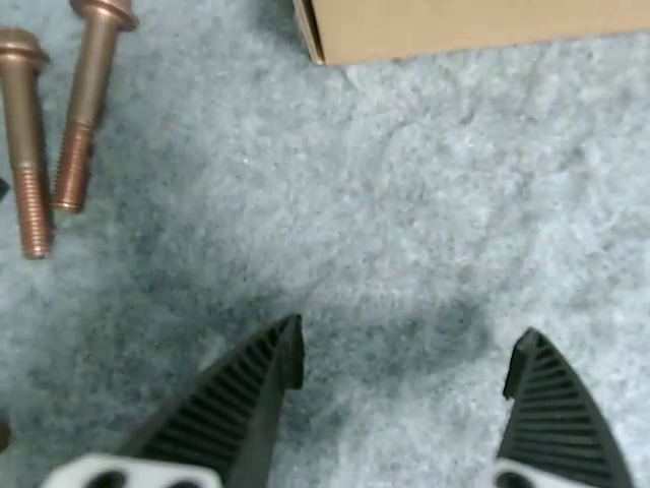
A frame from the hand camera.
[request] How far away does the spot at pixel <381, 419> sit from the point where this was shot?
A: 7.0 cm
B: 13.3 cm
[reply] B
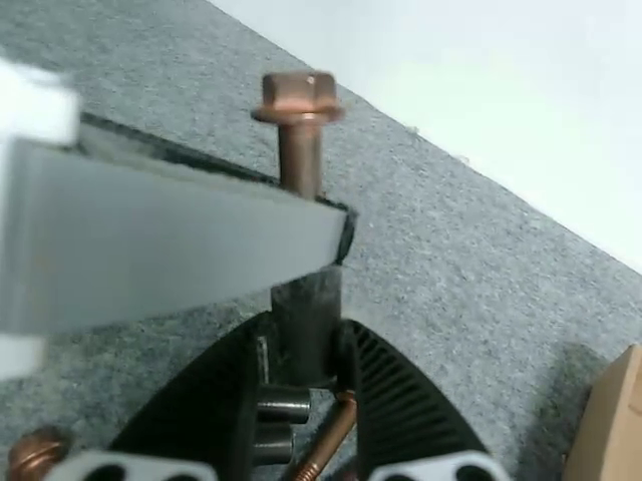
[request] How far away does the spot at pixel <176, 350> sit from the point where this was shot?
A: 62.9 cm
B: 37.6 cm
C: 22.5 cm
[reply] C
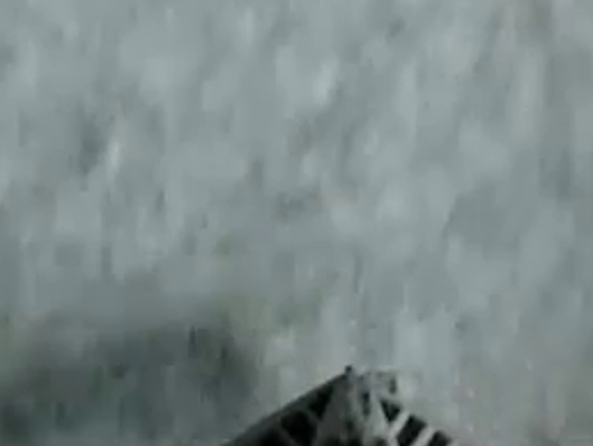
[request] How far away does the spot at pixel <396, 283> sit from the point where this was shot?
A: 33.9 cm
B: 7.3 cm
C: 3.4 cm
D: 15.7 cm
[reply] D
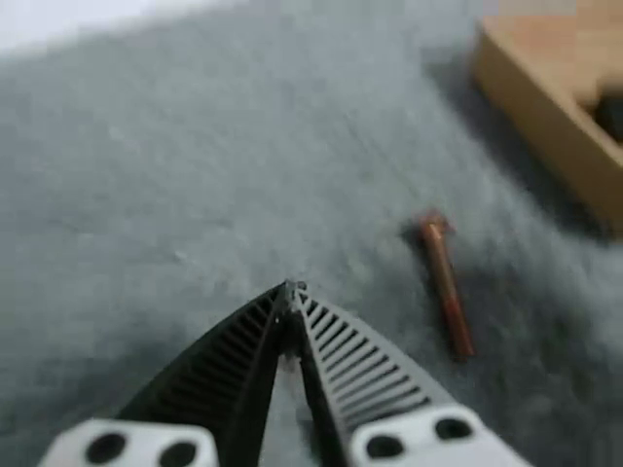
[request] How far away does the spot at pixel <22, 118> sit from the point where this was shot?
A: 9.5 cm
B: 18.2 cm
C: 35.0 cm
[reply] C
